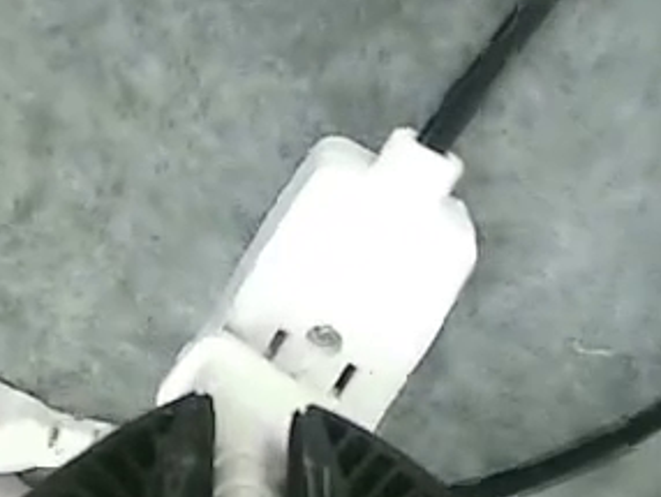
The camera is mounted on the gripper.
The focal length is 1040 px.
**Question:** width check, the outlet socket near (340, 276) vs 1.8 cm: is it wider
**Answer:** Yes.

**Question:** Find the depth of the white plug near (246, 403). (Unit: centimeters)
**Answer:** 13.9 cm.

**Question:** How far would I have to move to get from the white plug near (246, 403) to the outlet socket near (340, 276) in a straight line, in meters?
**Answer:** 0.021 m.

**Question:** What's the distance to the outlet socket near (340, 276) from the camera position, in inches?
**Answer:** 5.6 in.

